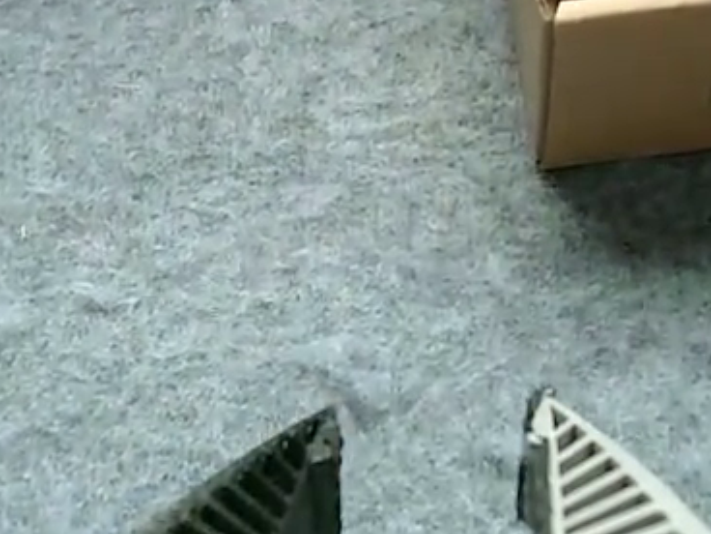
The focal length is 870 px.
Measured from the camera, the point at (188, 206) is 20.3 cm away.
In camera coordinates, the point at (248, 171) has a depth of 20.4 cm.
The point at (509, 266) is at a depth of 18.4 cm.
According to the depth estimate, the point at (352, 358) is 18.1 cm from the camera.
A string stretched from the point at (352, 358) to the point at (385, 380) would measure 0.8 cm.
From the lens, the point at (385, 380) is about 17.8 cm away.
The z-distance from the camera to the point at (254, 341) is 18.6 cm.
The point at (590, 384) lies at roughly 17.1 cm from the camera.
